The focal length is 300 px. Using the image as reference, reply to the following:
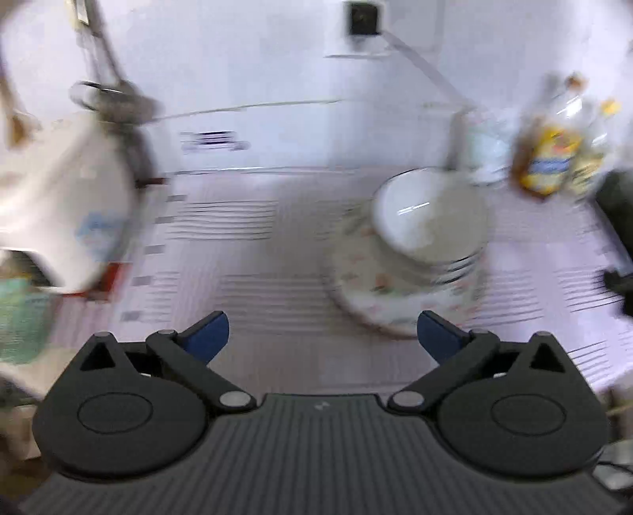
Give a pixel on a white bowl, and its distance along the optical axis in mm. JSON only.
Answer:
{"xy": [427, 222], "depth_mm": 291}

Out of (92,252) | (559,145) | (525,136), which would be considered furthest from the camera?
(525,136)

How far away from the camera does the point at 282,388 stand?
0.935ft

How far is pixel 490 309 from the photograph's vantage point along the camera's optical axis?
331mm

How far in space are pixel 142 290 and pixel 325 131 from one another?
374 mm

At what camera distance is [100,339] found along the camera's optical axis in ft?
0.250

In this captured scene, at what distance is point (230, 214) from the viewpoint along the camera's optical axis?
0.435 metres

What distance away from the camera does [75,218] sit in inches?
11.31

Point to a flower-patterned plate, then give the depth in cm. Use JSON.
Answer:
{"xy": [380, 293], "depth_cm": 32.9}

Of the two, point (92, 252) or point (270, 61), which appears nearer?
point (92, 252)

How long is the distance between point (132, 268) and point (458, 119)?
1.885 feet

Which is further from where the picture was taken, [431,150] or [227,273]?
[431,150]

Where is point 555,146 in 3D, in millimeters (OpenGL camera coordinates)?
(413, 178, -374)

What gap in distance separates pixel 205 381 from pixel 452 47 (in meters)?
0.494

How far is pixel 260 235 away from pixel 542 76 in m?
0.562

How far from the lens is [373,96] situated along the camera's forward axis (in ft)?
1.372

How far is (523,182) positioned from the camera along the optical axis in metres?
0.464

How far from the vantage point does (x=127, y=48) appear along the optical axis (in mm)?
315

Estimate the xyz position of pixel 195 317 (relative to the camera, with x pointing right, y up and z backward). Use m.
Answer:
(-0.150, -0.083, -0.331)
